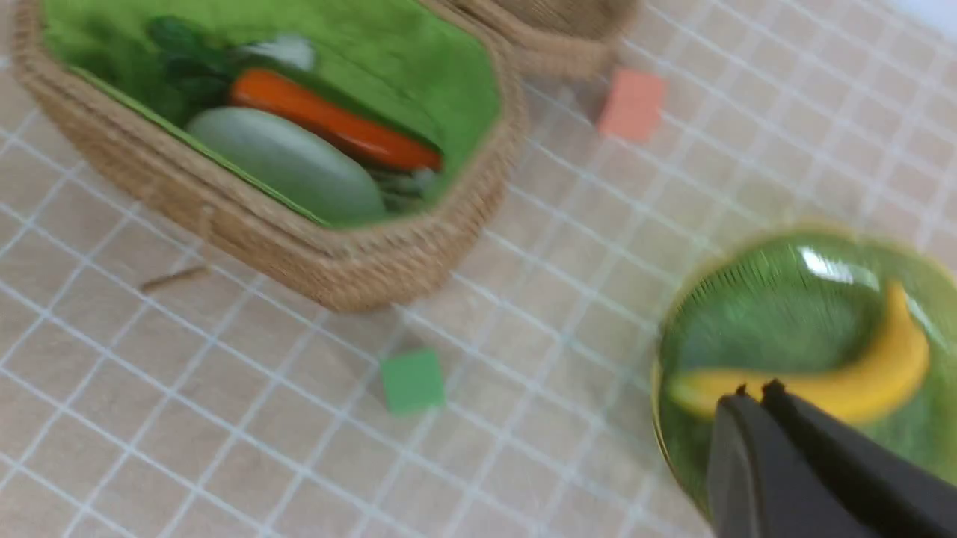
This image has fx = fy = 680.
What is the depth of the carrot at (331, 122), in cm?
41.8
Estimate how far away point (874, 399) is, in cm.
40.4
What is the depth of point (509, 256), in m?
0.472
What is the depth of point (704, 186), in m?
0.506
